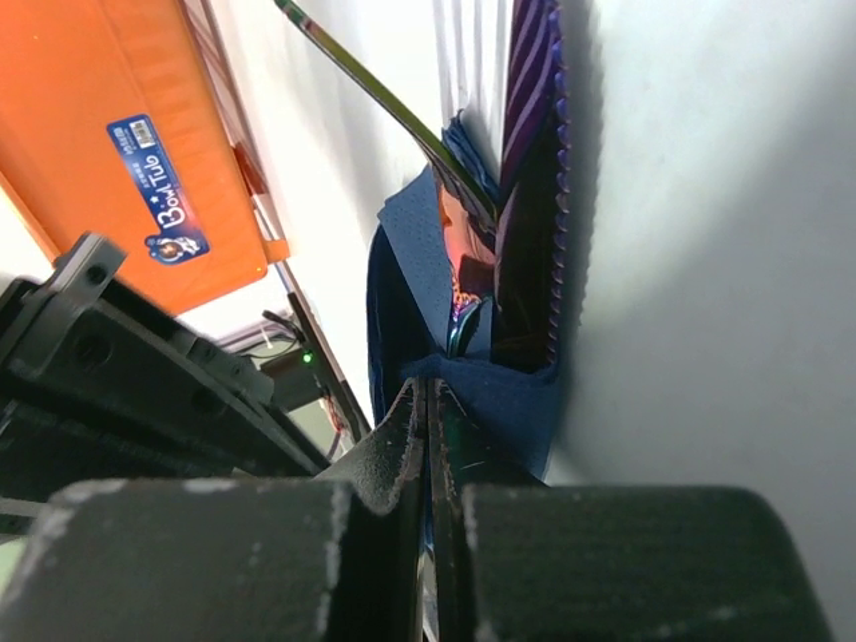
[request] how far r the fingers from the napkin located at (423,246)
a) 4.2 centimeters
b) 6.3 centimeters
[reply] a
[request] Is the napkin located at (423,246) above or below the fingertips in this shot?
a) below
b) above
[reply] b
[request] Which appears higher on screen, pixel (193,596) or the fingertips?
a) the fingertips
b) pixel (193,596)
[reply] a
